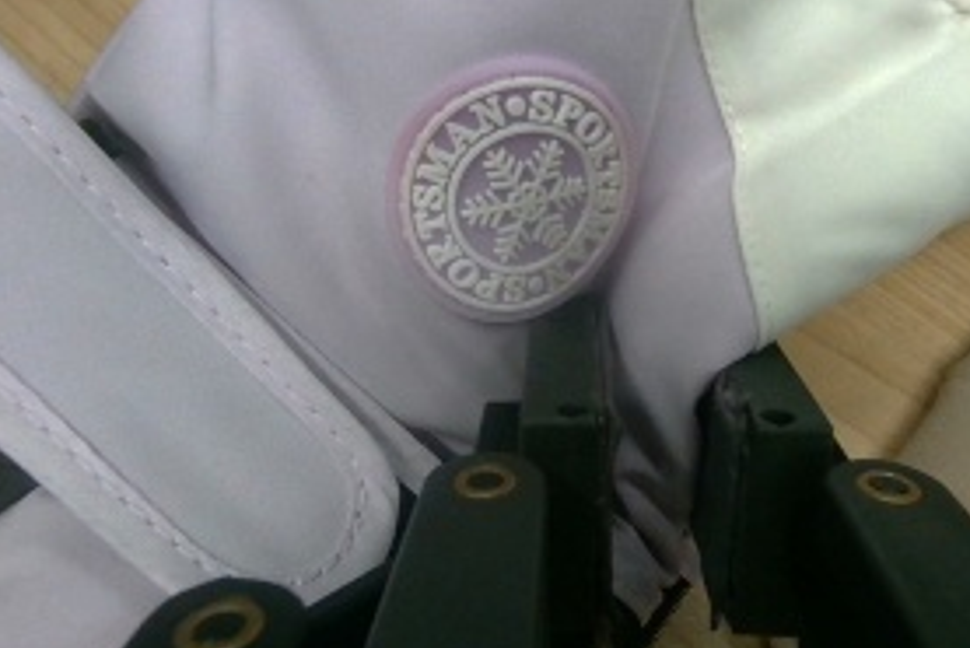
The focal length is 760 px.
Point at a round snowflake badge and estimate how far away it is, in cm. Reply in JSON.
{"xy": [513, 180], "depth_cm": 8.3}
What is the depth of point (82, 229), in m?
0.075
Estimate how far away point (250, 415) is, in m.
0.077
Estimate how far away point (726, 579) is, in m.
0.080
